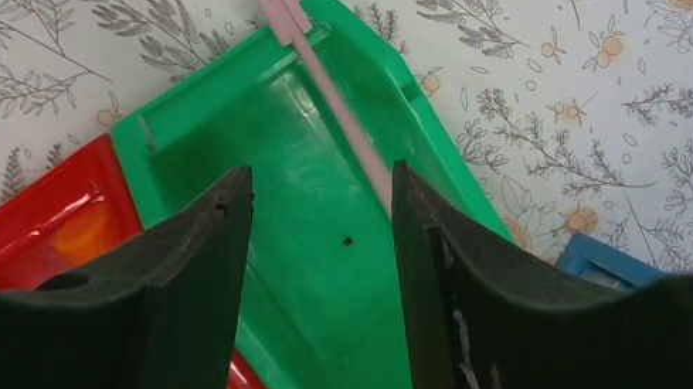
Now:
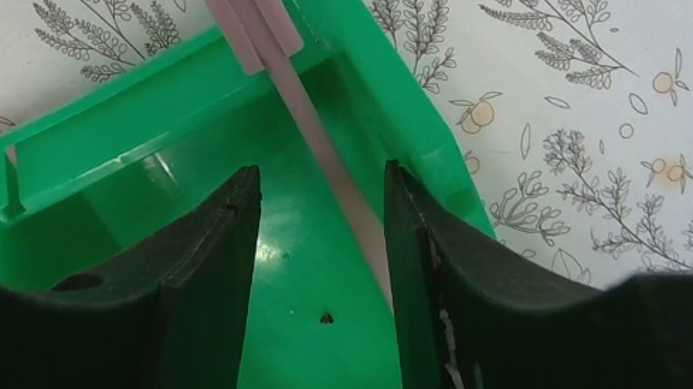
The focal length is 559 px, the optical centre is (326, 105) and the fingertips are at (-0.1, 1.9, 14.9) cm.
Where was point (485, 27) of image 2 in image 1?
[422, 25]
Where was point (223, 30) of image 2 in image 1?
[270, 21]
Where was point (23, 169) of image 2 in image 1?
[151, 125]
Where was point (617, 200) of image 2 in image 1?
[536, 135]
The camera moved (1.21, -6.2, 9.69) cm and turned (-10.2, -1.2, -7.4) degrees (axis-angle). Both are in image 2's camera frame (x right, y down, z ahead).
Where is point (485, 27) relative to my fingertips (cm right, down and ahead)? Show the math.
In image 1: (422, 25)
Lens distortion: small
Corrected for the turn = (422, 25) rotated by (10.2, 1.2, 7.4) degrees = (455, -66)
Shift in y = -66 - 27 = -93 px
Pixels from centre = -66 - 105 = -171 px
Depth = (focal length * move down - pixels from centre * move ahead) / shift = (559 * (-6.2) - (-171) * 9.69) / (-93) = (-3465.8 - (-1656.99)) / (-93) = -1808.81 / (-93) = 19.4 cm
Right of the camera = (x - centre x) * depth / focal length = (485 - 326) * 19.4 / 559 = 5.5 cm
Down from the camera = (y - centre y) * depth / focal length = (27 - 105) * 19.4 / 559 = -2.7 cm
Offset = (right, down, depth) - fingertips = (5.5, -2.7, 19.4) - (-0.1, 1.9, 14.9) = (5.6, -4.6, 4.5) cm
Would the fingertips close on that exact spot? no
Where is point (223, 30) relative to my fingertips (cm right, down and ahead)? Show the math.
In image 1: (270, 21)
Lens distortion: small
Corrected for the turn = (270, 21) rotated by (10.2, 1.2, 7.4) degrees = (298, -90)
Shift in y = -90 - 30 = -120 px
Pixels from centre = -90 - 105 = -195 px
Depth = (focal length * move down - pixels from centre * move ahead) / shift = (559 * (-6.2) - (-195) * 9.69) / (-120) = (-3465.8 - (-1889.55)) / (-120) = -1576.25 / (-120) = 13.1 cm
Right of the camera = (x - centre x) * depth / focal length = (223 - 326) * 13.1 / 559 = -2.4 cm
Down from the camera = (y - centre y) * depth / focal length = (30 - 105) * 13.1 / 559 = -1.8 cm
Offset = (right, down, depth) - fingertips = (-2.4, -1.8, 13.1) - (-0.1, 1.9, 14.9) = (-2.3, -3.7, -1.8) cm
Would the fingertips close on that exact spot? no
